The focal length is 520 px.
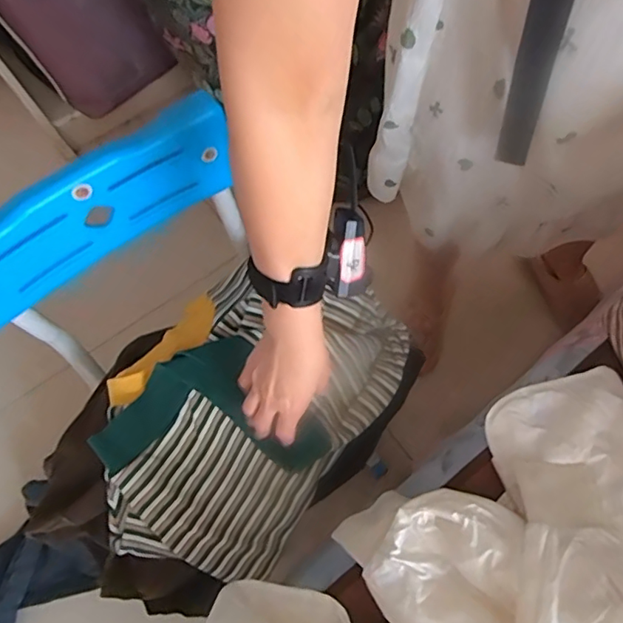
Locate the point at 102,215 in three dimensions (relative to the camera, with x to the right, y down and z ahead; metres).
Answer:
(-0.214, -0.100, 0.568)

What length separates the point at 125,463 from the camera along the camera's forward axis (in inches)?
22.86

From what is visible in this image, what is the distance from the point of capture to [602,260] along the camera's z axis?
976mm

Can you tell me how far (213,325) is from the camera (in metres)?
0.638

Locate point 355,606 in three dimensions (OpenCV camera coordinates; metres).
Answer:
(0.044, 0.286, 0.496)

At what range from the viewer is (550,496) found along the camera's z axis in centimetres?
47.6

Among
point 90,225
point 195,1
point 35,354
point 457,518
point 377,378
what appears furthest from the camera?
point 35,354

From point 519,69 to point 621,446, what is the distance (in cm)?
38.2

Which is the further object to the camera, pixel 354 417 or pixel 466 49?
pixel 354 417

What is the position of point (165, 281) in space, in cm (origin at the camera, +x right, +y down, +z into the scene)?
(-31.1, -6.4, 117.0)

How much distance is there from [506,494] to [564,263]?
72.3cm

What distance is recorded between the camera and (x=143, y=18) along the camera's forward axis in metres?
1.117

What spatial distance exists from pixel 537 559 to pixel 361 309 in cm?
34.2

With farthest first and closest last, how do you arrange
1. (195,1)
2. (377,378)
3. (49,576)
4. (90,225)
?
(49,576) → (195,1) → (377,378) → (90,225)

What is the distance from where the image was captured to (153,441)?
591 millimetres

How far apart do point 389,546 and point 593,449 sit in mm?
236

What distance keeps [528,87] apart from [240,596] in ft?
1.726

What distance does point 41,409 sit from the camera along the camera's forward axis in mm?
1144

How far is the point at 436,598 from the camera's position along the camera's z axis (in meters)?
0.451

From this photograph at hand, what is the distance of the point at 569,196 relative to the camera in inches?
24.22

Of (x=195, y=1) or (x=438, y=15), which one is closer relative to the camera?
(x=438, y=15)

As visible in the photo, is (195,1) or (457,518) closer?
(457,518)

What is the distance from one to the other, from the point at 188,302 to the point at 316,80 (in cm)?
98.0
